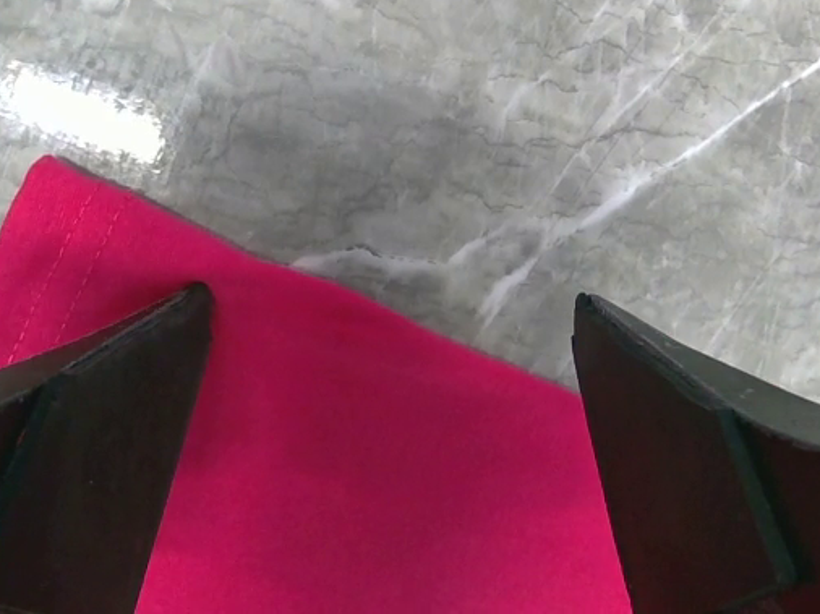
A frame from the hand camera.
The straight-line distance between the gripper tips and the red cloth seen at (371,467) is 1.9 in.
